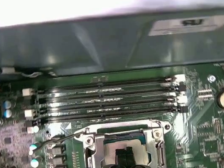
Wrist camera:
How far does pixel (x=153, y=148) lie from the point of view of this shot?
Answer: 16.7 cm from the camera.
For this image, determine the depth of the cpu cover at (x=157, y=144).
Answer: It's 16.8 cm away.
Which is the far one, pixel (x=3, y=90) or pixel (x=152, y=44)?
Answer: The more distant is pixel (x=3, y=90).
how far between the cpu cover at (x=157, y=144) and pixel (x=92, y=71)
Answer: My estimate is 10.0 cm.
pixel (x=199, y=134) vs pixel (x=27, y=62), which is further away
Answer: Pixel (x=199, y=134) is the more distant one.
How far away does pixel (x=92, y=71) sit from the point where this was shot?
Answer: Close to 17.3 cm.
